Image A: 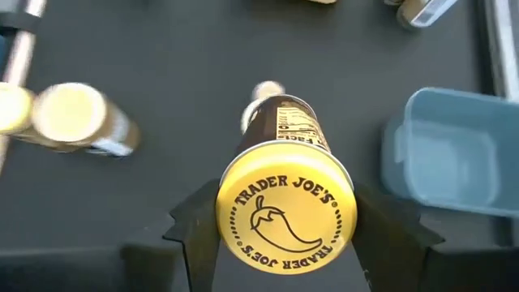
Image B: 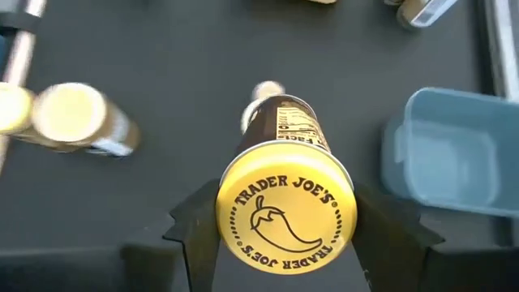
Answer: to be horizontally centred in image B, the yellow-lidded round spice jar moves right.
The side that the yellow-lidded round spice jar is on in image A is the left.
